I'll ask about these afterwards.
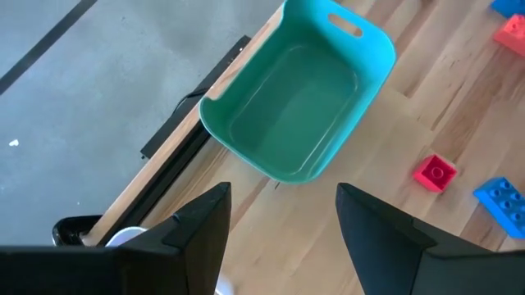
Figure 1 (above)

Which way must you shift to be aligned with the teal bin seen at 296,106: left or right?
right
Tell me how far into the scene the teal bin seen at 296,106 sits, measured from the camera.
13.7 in
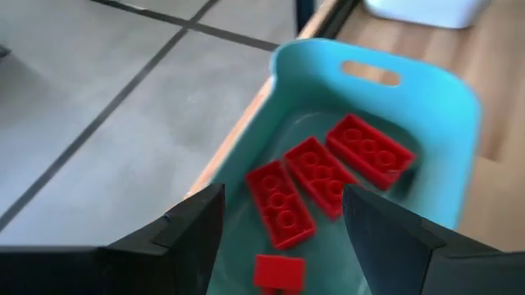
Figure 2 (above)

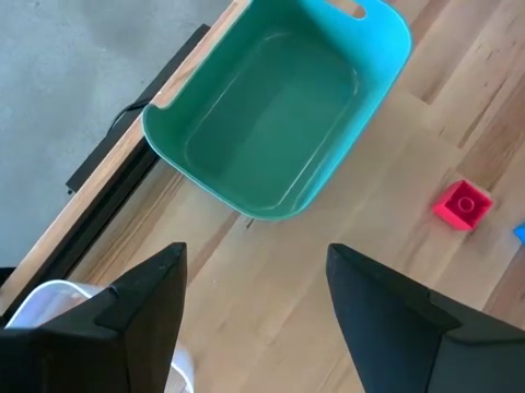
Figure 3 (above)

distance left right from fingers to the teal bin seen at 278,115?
right by 1.4 in
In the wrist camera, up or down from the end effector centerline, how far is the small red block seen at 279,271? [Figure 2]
down by 3.0 in
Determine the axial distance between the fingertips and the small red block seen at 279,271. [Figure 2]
1.4 in
